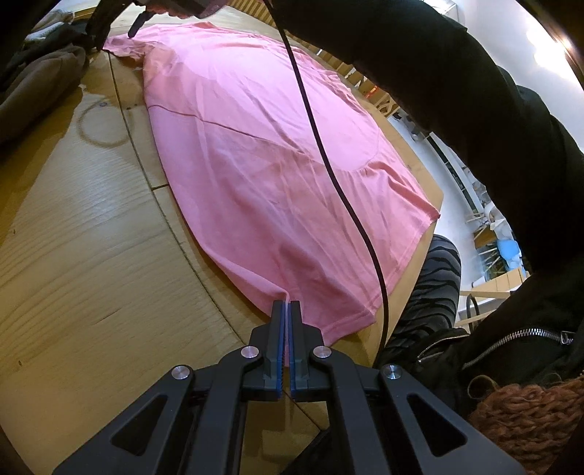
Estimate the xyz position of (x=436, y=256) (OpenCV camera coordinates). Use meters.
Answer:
(0.254, 0.019, 0.328)

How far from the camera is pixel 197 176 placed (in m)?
0.14

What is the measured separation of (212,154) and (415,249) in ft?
0.86

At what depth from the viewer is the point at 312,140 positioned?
0.23m

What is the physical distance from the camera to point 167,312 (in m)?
0.10

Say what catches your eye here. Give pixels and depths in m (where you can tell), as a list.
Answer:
- grey-brown garment [36, 84]
- pink T-shirt [263, 153]: 0.184 m
- wooden table [73, 255]
- black cable [328, 164]

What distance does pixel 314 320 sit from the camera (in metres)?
0.15

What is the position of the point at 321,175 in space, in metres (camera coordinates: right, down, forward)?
(0.031, -0.069, 0.211)

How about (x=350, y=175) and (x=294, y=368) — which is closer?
(x=294, y=368)

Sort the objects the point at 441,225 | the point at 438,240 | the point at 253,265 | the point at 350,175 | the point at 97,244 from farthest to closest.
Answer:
the point at 441,225 > the point at 438,240 > the point at 350,175 > the point at 253,265 > the point at 97,244

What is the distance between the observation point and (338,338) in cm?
15.4

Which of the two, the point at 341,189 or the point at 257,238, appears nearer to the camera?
the point at 257,238

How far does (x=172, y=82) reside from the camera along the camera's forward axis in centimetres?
15.9

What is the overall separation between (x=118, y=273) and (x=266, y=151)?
0.15 metres

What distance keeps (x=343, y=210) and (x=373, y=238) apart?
43 mm

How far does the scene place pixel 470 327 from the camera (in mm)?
1091

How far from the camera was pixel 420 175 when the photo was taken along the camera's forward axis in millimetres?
445

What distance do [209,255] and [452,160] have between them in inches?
168.96
